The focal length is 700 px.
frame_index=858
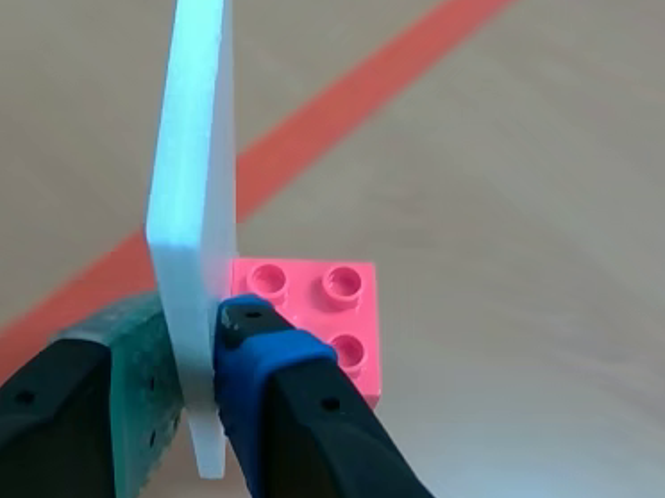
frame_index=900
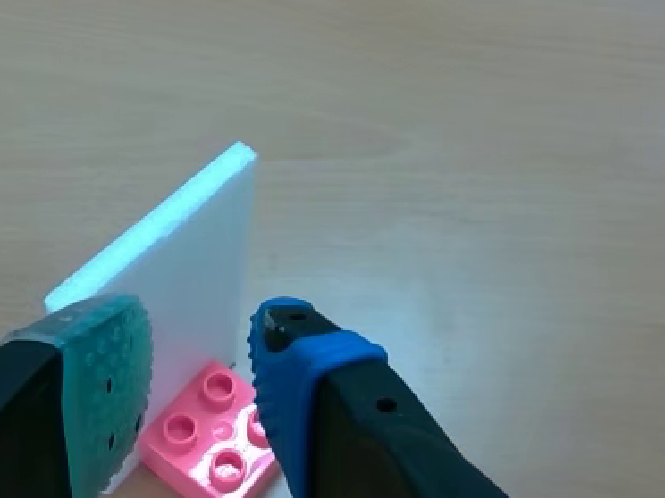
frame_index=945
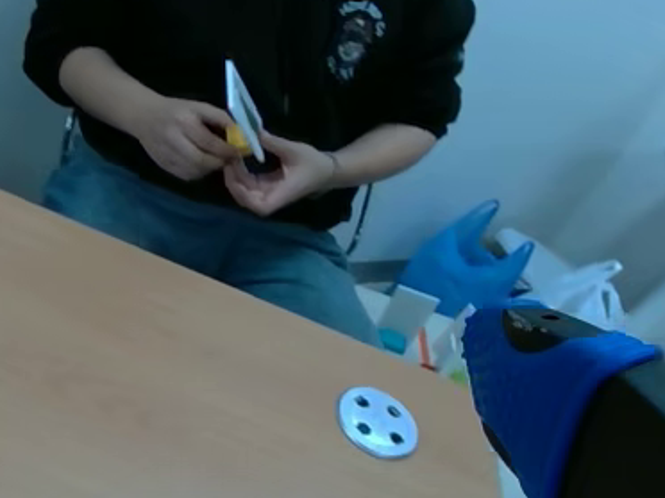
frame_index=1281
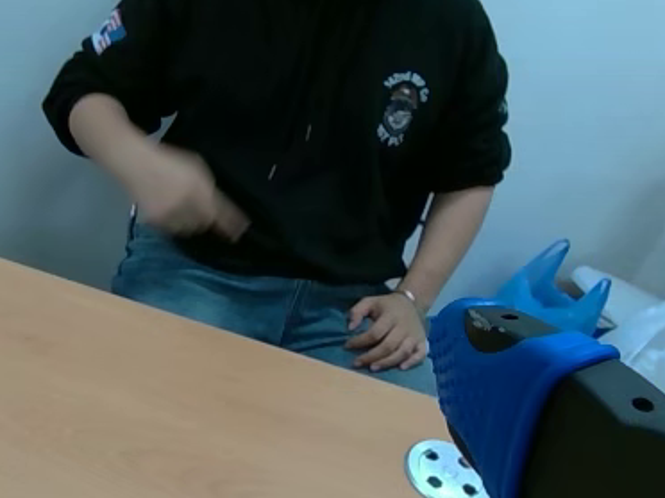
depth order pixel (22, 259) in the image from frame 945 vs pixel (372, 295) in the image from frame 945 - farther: Pixel (372, 295) in the image from frame 945.
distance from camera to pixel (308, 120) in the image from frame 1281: 0.900 meters.
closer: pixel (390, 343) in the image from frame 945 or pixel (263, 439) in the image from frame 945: Pixel (263, 439) in the image from frame 945.
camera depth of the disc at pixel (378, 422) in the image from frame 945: 0.593 meters.
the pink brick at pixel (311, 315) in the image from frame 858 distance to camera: 0.148 meters.
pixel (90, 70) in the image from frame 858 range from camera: 0.250 meters.
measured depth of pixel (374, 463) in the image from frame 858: 0.073 meters.
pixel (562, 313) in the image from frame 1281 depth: 1.804 meters.
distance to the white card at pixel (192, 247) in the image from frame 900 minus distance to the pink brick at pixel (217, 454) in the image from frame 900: -0.032 meters.
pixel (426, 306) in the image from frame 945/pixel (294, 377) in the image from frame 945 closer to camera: Pixel (294, 377) in the image from frame 945.
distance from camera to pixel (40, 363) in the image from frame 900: 0.085 meters.
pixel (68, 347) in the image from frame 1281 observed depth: 0.588 meters.
